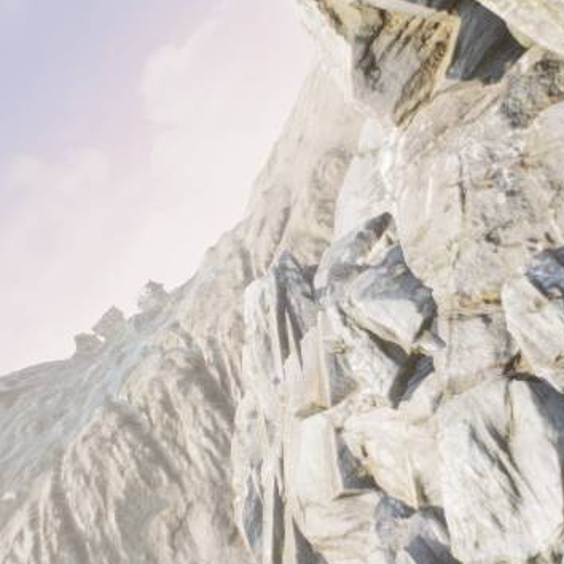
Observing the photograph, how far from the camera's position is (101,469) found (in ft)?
130

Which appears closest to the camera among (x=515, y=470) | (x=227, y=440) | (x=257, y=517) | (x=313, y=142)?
(x=515, y=470)

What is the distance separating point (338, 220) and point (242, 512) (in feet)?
63.8

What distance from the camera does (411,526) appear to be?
19.2 metres

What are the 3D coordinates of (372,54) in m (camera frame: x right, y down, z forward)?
(3.25, -8.61, 22.66)

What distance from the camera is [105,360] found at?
75.3m

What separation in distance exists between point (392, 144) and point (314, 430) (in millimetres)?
13572

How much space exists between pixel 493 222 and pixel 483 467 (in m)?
8.26

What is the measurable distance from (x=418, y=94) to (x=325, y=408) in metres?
13.9

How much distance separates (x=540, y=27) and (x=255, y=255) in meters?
33.9

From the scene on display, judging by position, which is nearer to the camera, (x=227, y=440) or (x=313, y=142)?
(x=227, y=440)

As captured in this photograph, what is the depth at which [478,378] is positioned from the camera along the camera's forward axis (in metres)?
18.6

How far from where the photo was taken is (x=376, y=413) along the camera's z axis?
22.0 m

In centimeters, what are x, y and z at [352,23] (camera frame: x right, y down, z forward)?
(245, -971, 2242)

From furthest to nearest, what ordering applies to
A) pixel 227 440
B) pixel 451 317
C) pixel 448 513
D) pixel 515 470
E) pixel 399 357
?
1. pixel 227 440
2. pixel 399 357
3. pixel 451 317
4. pixel 448 513
5. pixel 515 470

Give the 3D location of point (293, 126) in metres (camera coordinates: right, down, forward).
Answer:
(0.84, -19.68, 72.65)

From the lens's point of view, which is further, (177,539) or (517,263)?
(177,539)

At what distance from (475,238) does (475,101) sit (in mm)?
5195

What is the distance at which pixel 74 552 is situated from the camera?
1322 inches

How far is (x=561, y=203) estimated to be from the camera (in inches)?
700

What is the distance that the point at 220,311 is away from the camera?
154 ft

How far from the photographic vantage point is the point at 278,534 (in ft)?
83.5

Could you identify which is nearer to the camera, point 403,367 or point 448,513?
point 448,513
